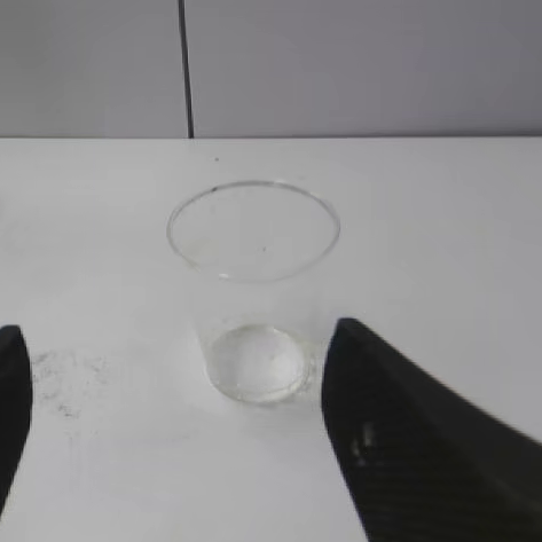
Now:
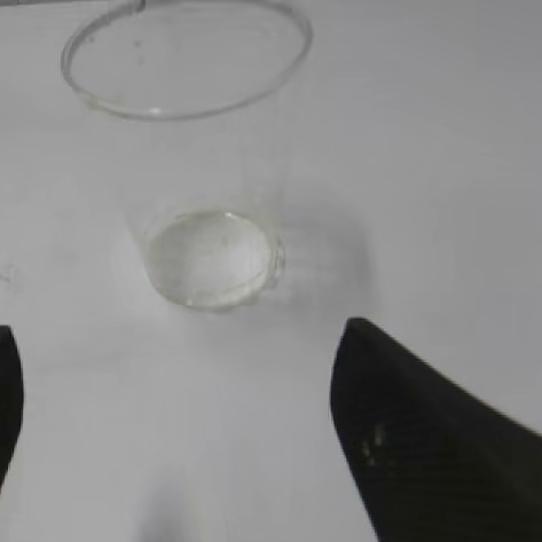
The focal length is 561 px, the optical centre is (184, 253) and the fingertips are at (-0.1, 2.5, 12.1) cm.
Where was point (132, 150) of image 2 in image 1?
[209, 290]
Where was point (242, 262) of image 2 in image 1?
[283, 369]
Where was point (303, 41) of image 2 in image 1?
[334, 230]
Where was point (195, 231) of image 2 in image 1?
[247, 340]
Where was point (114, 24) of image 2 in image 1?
[201, 200]
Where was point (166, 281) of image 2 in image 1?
[223, 379]
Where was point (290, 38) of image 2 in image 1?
[324, 220]
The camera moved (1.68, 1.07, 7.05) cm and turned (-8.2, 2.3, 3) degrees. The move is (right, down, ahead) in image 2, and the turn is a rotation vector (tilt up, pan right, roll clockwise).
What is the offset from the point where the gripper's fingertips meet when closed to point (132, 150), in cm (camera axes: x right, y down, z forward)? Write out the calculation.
Same point in image 1: (209, 290)
Lens distortion: small
Without the rotation = (209, 290) rotated by (8.2, -2.3, -3) degrees = (186, 209)
Parallax in y = 209 − 150 = 59 px
Pixels from centre = 209 − 253 = -44 px
Depth = (focal length × move down − pixels from centre × move ahead) ÷ parallax = (561 × 1.07 − (-44) × 7.05) ÷ 59 = (600.27 − (-310.2)) ÷ 59 = 910.47 ÷ 59 = 15.4 cm
Right of the camera = (x − centre x) × depth ÷ focal length = (132 − 184) × 15.4 ÷ 561 = -1.4 cm
Down from the camera = (y − centre y) × depth ÷ focal length = (150 − 253) × 15.4 ÷ 561 = -2.8 cm
From the fingertips = (right, down, depth) − fingertips = (-1.4, -2.8, 15.4) − (-0.1, 2.5, 12.1) = (-1.3, -5.3, 3.3) cm
Would the fingertips close on that exact spot? no
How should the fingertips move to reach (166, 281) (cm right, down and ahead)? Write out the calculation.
Same point in image 1: (223, 379)
Lens distortion: small
Without the rotation = (223, 379) rotated by (8.2, -2.3, -3) degrees = (204, 295)
Parallax in x = 204 − 166 = 38 px
Pixels from centre = 204 − 184 = 20 px
Depth = (focal length × move right − pixels from centre × move ahead) ÷ parallax = (561 × 1.68 − 20 × 7.05) ÷ 38 = (942.48 − 141) ÷ 38 = 801.48 ÷ 38 = 21.1 cm
Right of the camera = (x − centre x) × depth ÷ focal length = (166 − 184) × 21.1 ÷ 561 = -0.7 cm
Down from the camera = (y − centre y) × depth ÷ focal length = (281 − 253) × 21.1 ÷ 561 = 1.1 cm
From the fingertips = (right, down, depth) − fingertips = (-0.7, 1.1, 21.1) − (-0.1, 2.5, 12.1) = (-0.6, -1.4, 9.0) cm
Would the fingertips close on that exact spot? no
